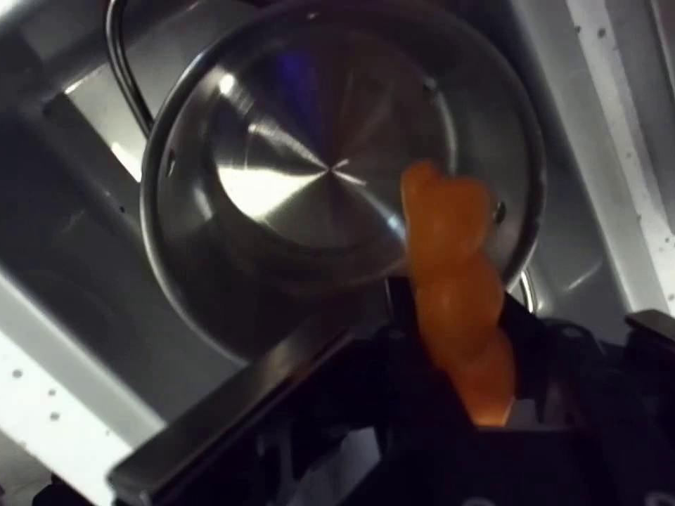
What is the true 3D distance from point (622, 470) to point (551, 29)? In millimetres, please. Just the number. 138
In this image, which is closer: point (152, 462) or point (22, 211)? point (152, 462)
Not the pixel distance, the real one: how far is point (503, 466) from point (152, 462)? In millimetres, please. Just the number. 54
